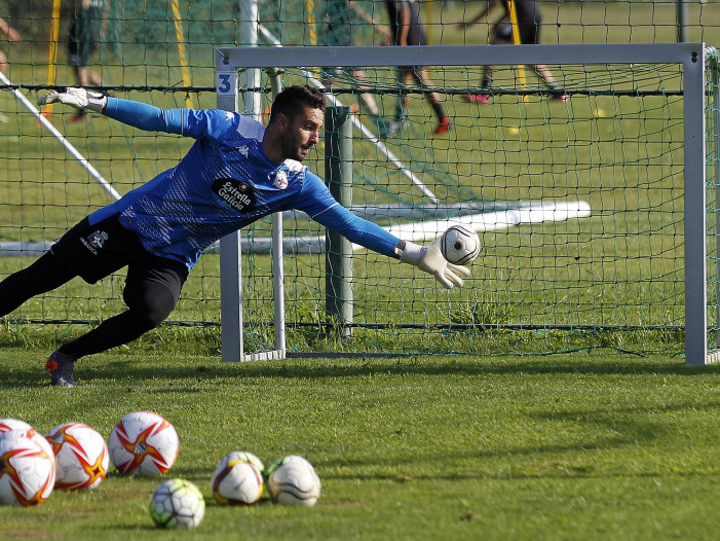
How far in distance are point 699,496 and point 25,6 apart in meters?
49.2

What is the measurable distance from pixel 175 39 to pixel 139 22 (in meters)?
3.76

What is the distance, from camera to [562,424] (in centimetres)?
1079

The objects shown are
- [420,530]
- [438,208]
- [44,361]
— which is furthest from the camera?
[438,208]

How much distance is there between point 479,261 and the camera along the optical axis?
19.5 m

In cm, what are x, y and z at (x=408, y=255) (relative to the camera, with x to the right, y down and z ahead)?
(26, -8, 1266)

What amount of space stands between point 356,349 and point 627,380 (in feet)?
9.09

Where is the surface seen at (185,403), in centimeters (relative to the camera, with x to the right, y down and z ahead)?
(-89, 68, 1207)

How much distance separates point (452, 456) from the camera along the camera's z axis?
978 cm

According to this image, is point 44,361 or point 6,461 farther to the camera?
point 44,361

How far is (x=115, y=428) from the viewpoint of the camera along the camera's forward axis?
951 cm

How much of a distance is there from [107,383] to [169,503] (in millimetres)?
5577

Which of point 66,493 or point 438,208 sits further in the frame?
point 438,208

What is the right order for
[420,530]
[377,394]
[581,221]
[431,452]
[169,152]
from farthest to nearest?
[169,152]
[581,221]
[377,394]
[431,452]
[420,530]

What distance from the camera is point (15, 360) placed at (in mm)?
14758

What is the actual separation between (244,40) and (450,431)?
25.8ft

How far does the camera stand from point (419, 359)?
14268 mm

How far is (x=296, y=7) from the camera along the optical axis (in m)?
31.6

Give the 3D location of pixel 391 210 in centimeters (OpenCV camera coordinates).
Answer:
(30, -56, 2201)

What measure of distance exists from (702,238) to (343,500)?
5103mm

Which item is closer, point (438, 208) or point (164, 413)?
point (164, 413)

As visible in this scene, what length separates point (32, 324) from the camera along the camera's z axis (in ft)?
53.1

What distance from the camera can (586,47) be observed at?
43.0ft
